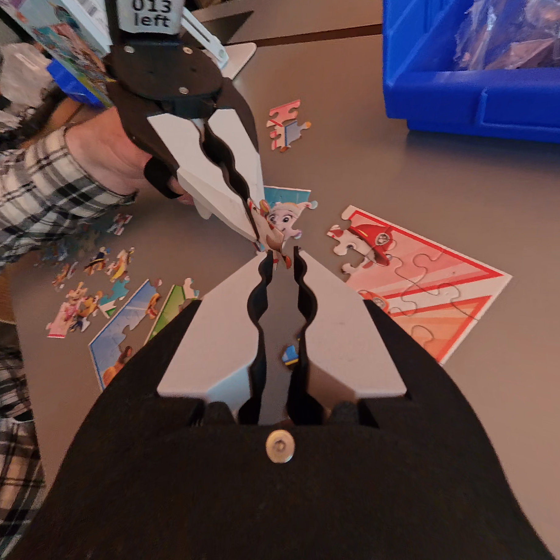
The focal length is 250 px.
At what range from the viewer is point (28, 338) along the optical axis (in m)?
0.342

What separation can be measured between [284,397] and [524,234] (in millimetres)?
183

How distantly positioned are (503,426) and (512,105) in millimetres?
176

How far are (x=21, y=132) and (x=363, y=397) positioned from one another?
1.062 metres

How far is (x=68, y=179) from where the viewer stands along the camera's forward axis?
0.262 metres

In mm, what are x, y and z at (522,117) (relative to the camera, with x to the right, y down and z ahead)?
(143, -96, 142)

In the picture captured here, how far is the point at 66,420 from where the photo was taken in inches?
9.77

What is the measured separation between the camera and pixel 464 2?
188mm

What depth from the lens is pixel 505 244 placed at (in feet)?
0.490

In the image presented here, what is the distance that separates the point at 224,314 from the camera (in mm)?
87

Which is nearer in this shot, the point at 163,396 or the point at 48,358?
the point at 163,396

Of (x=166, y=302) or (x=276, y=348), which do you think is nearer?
(x=276, y=348)

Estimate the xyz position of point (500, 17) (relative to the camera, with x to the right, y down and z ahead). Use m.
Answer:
(0.135, -0.161, 0.146)

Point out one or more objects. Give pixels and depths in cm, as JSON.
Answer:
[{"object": "blue bin", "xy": [482, 93], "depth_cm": 14.1}, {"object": "puzzle box", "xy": [68, 32], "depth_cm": 29.5}]

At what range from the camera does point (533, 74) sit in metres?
0.130

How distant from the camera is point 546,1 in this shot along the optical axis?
0.427 feet

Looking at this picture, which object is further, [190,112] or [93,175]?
[93,175]

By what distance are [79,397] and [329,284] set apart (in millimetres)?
293
